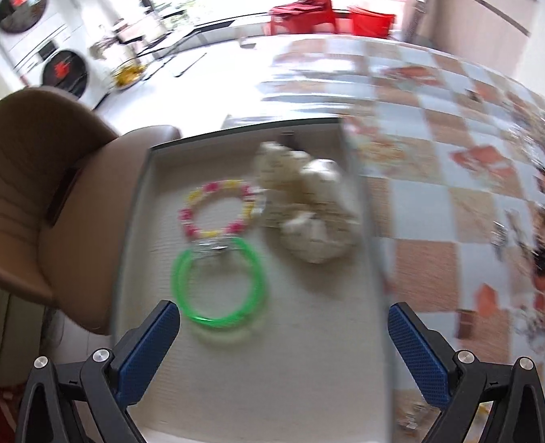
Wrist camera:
[request] Depth of pixel [239, 131] from the viewer? Reply in plain English.
[reply] The picture puts pixel [239, 131] at a depth of 23.5 cm.
[request] I want to know how far pixel [354, 42] is from the camera. Reply in plain English.
[reply] Looking through the camera, pixel [354, 42] is about 34.7 cm away.
[request] What's the camera's distance to pixel [273, 215]? Reply in plain English.
[reply] Looking through the camera, pixel [273, 215] is about 19.6 cm away.
[request] What's the depth to pixel [173, 95]? Reply in plain English.
[reply] The camera sees pixel [173, 95] at a depth of 138.6 cm.
[request] Is pixel [469, 97] out past 64 cm from the camera?
[reply] No.
[request] Which is farther away in this picture, pixel [413, 204] or pixel [474, 106]? Reply in plain English.
[reply] Between pixel [413, 204] and pixel [474, 106], the one lying at greater depth is pixel [474, 106].
[request] So how far is pixel [413, 204] from pixel [173, 95]? Reply in plain English.
[reply] Taking depth into account, pixel [413, 204] and pixel [173, 95] are 162.5 cm apart.
